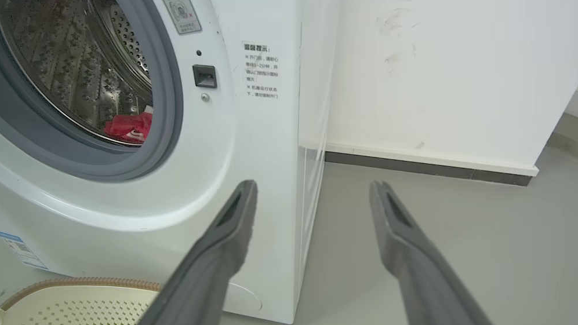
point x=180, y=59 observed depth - 0.290 meters
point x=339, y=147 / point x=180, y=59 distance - 0.730 meters
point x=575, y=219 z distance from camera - 0.750 meters
